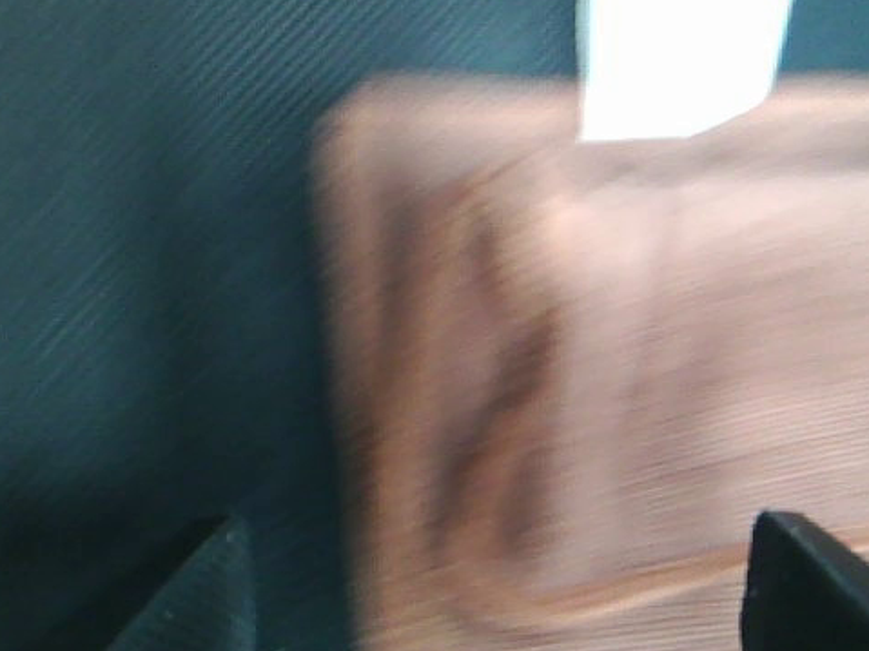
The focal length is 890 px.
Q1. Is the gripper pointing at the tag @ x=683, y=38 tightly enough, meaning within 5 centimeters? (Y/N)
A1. N.

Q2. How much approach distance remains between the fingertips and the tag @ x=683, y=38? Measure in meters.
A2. 0.060 meters.

